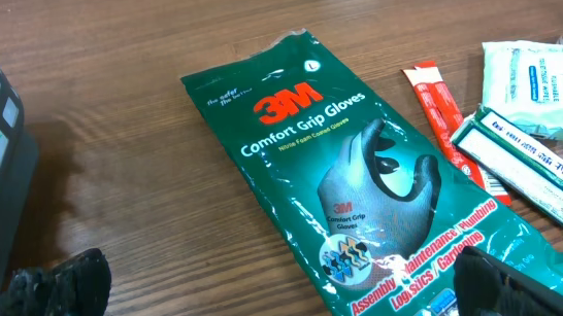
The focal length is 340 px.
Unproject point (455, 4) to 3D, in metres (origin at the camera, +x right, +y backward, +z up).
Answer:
(0.208, -0.390, 0.184)

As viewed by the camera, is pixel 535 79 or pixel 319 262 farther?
pixel 535 79

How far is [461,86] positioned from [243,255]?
0.247 m

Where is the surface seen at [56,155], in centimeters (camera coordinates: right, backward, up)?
(-18.6, -27.6, 0.2)

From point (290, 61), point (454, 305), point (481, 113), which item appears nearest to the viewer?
point (454, 305)

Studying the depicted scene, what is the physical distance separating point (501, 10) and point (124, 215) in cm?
44.8

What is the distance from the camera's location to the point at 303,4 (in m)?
0.400

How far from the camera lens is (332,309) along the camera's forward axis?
0.188 meters

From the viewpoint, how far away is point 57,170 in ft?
0.874

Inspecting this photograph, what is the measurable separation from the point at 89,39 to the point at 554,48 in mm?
468

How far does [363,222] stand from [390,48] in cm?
21.1

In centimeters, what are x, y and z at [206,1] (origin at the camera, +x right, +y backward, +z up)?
(-9.4, -41.3, 19.7)

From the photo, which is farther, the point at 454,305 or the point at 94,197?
the point at 94,197

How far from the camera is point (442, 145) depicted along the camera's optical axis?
0.847ft

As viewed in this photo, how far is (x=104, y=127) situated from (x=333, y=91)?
0.202 metres

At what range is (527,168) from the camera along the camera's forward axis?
21.9 cm

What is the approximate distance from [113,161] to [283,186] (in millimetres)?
142

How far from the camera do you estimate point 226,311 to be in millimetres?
201

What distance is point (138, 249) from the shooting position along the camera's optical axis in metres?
0.226

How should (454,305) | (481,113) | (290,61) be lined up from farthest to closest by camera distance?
(290,61) → (481,113) → (454,305)

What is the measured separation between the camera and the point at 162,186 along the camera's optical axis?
0.254 metres

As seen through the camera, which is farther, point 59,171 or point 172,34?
point 172,34

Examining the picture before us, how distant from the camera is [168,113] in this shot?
29.9cm
